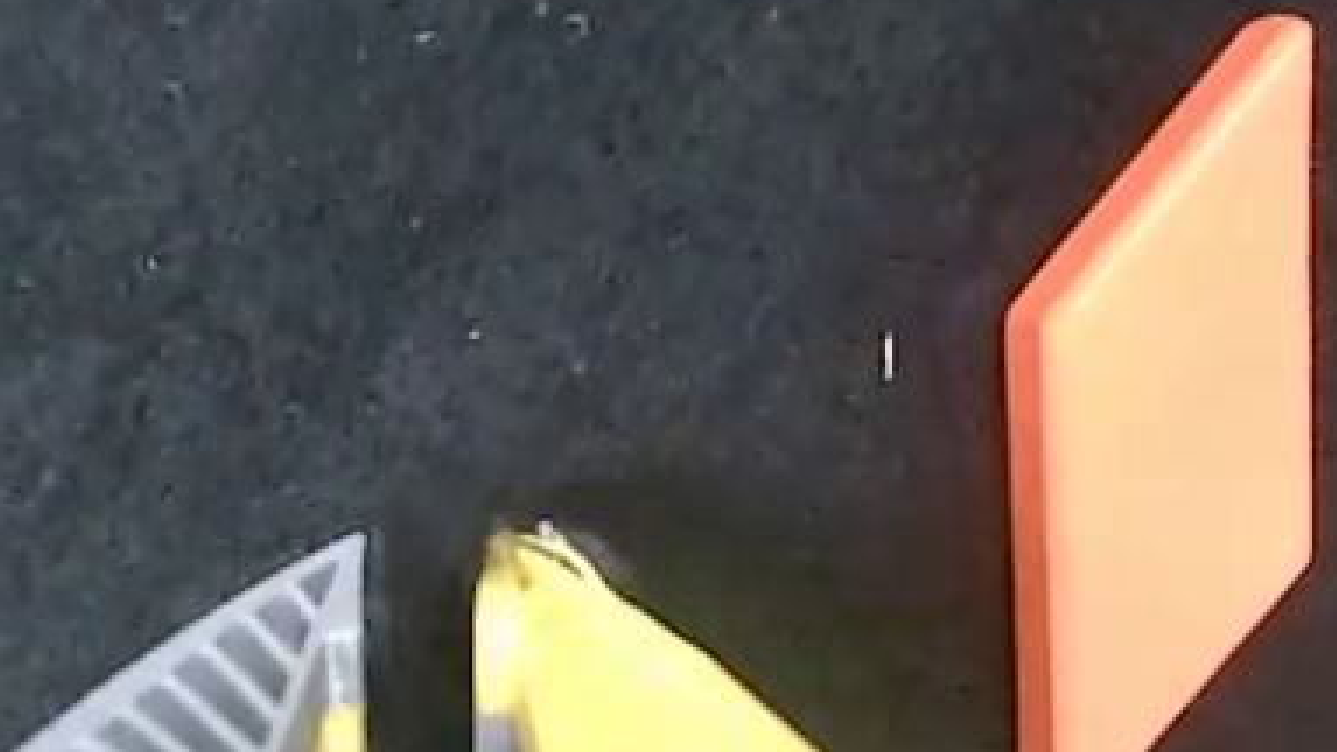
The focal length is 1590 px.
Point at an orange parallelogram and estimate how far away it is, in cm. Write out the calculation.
Pixel: (1163, 334)
Edges: (1009, 424), (1310, 424)
Size in the image = 1310 − 1009 = 301 px
Physical size ≈ 2.6 cm
Depth = focal length × physical size / size in the image = 1590 × 2.6 / 301 = 13.7 cm
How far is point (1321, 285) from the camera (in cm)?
14.5
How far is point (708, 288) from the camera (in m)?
0.14
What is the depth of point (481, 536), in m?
0.14
